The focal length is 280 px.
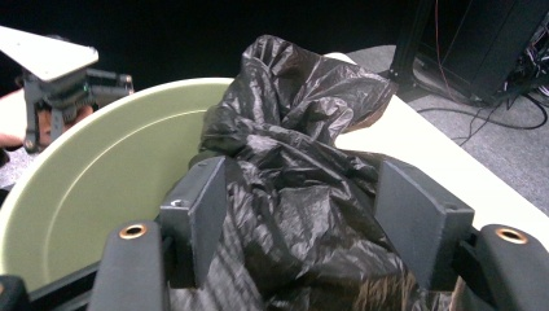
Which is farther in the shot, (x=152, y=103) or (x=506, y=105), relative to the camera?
(x=506, y=105)

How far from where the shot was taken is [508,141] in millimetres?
1358

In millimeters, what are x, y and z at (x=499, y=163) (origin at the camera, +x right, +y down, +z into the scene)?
(1032, 40, 1281)

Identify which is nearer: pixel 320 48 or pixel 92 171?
pixel 92 171

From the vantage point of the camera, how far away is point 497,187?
389 millimetres

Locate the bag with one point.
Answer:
[291, 149]

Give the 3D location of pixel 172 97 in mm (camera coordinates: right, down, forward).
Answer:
(-94, -54, 262)

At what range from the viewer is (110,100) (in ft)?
1.170

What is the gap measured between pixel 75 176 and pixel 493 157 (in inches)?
63.14

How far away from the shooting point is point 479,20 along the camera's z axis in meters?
1.273

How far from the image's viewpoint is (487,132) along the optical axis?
1408 millimetres

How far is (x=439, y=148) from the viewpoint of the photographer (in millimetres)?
442

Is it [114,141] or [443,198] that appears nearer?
[443,198]

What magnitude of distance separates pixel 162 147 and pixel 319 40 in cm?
125.3

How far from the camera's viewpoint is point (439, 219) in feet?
0.220

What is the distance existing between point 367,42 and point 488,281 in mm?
1630

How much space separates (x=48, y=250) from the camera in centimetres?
19.0

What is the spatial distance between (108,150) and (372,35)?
152.9cm
